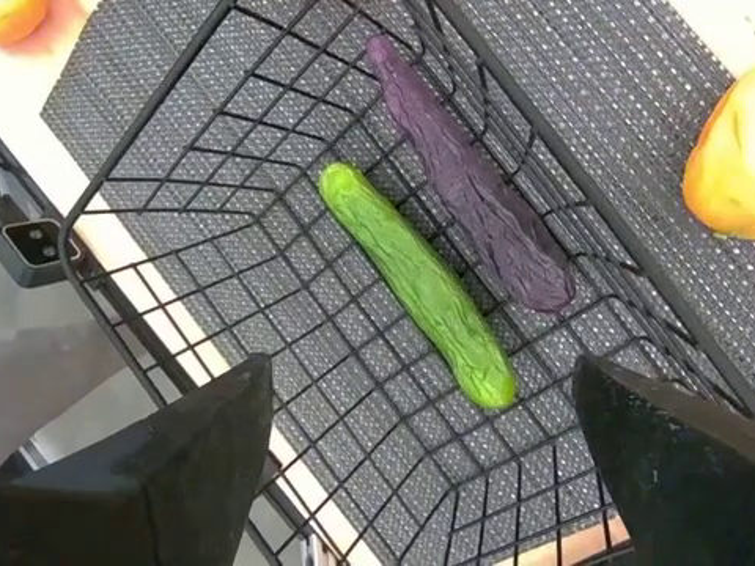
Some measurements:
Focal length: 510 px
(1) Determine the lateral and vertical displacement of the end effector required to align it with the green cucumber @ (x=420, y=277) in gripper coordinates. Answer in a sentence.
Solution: To line the gripper up with the green cucumber @ (x=420, y=277) in its own frame, it should move 11 millimeters right and 40 millimeters down.
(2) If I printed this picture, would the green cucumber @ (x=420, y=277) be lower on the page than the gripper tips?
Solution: No.
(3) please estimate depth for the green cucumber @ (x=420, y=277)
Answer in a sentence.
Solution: The camera is separated from the green cucumber @ (x=420, y=277) by 286 millimeters.
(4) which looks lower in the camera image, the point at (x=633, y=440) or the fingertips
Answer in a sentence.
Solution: In the camera image, the point at (x=633, y=440) appears lower than the fingertips.
